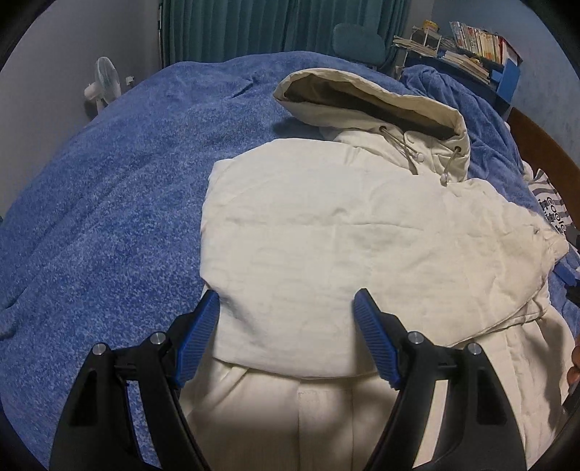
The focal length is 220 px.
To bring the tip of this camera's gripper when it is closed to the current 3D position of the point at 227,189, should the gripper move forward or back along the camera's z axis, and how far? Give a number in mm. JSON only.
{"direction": "forward", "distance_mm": 55}

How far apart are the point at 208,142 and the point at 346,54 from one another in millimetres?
1150

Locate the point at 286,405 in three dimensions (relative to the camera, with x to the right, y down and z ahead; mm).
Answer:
(-1, 97, 102)

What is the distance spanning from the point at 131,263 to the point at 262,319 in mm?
140

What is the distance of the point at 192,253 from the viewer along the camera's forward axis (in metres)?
0.186

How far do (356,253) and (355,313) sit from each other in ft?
0.151

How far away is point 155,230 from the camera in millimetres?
194

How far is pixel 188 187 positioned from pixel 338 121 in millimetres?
244

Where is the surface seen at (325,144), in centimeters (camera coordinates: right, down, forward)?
(4.8, -12.1, 26.8)

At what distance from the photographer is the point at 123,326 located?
128mm

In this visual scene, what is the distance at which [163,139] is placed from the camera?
275 mm

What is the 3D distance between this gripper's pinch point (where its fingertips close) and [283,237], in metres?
0.041

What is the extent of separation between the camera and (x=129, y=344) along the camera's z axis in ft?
0.395

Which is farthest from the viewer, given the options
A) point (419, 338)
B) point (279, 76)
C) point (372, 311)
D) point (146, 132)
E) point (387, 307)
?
point (279, 76)

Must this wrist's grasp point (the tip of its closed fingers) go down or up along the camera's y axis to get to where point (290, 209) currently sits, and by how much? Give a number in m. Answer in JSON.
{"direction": "up", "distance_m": 0.056}

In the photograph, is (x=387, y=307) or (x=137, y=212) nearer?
(x=387, y=307)

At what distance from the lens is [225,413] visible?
0.296ft

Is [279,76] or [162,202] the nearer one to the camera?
[162,202]

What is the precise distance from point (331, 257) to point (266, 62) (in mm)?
694

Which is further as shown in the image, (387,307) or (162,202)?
(162,202)

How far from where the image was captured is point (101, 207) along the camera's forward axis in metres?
0.201

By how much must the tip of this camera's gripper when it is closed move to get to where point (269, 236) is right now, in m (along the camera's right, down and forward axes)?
(-0.013, -0.036, 0.022)

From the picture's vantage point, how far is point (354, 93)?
0.910 ft

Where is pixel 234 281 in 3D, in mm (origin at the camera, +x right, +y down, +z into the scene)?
(-31, 26, 125)

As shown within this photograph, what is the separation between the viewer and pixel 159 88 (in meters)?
0.463

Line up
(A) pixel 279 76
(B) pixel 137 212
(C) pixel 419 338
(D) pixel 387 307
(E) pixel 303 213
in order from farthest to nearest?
(A) pixel 279 76
(B) pixel 137 212
(E) pixel 303 213
(D) pixel 387 307
(C) pixel 419 338

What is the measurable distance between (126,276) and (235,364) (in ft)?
0.418
